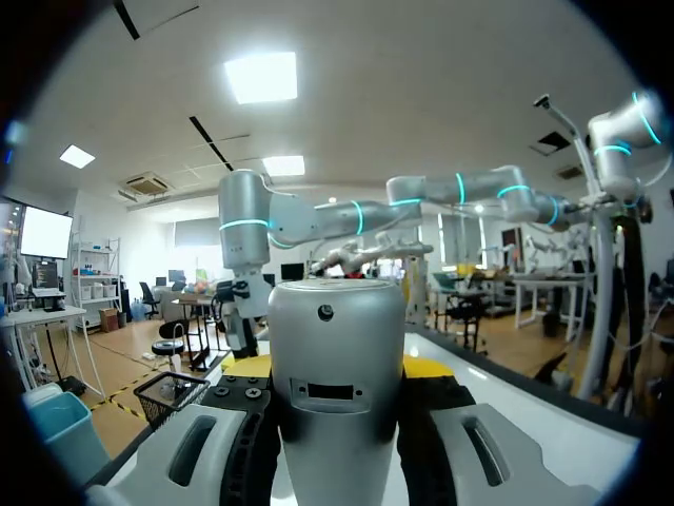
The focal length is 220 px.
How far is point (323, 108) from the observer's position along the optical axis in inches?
75.25

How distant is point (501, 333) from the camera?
242.7cm

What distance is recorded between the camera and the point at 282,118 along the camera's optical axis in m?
2.025

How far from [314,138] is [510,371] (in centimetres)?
291.0

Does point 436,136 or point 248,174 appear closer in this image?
point 248,174

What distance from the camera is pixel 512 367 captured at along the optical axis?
1.479 metres

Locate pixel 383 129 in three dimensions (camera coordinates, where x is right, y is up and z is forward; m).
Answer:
(0.500, 1.590, 2.328)

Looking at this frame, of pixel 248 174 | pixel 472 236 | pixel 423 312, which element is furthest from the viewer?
pixel 472 236

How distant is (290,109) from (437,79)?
1.489 metres

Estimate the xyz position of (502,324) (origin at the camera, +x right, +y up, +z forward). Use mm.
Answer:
(2568, -1013, 2796)

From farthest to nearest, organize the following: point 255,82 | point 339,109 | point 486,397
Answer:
point 339,109 → point 255,82 → point 486,397

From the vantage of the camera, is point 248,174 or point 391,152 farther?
point 391,152

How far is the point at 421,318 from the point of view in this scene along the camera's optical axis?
227.7 cm

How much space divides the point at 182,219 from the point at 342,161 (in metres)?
4.182

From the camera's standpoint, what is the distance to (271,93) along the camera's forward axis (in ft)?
5.044

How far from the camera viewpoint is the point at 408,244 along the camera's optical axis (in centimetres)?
208.4

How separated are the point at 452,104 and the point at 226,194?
2.445 metres

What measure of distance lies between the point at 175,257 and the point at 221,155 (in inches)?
128.88

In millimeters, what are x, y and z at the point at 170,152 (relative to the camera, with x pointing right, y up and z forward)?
(-2317, 1460, 2062)

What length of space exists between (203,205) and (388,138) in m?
3.858

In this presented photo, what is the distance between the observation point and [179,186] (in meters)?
3.144

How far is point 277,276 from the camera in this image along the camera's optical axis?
475.5cm

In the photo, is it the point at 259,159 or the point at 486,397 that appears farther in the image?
the point at 259,159
